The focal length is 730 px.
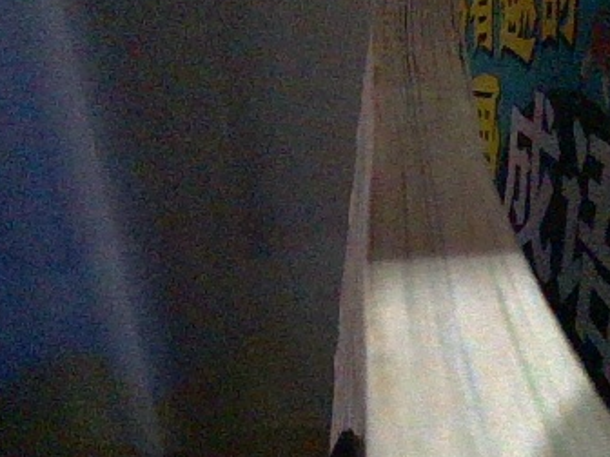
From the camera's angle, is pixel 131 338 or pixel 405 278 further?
pixel 131 338

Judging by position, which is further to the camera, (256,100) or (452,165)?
(256,100)

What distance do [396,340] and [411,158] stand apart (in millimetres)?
31

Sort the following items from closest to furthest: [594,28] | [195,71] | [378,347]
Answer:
[378,347]
[594,28]
[195,71]

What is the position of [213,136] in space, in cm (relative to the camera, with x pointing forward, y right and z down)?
(38.8, -4.8, -4.7)

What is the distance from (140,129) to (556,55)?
0.920 feet

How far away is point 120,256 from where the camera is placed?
40.9 cm

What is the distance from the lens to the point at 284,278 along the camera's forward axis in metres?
0.422

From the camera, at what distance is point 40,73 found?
36.9 centimetres

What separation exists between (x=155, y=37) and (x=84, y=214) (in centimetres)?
10.3

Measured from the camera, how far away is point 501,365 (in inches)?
2.70

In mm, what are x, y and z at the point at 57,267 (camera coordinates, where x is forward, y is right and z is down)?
(410, -139, 22)

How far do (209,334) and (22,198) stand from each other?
12.8 centimetres

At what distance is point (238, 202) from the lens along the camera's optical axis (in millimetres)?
403

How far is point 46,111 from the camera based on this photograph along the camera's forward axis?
14.80 inches

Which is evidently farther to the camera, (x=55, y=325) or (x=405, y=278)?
(x=55, y=325)

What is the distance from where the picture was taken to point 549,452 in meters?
0.063

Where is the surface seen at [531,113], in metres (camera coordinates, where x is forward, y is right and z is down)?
(0.150, 0.046, -0.023)

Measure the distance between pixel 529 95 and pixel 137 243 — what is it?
29.3cm

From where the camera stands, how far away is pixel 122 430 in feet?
1.468

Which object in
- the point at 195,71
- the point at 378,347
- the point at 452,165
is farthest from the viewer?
the point at 195,71

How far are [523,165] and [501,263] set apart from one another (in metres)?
0.083

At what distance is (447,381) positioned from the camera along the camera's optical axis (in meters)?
0.068
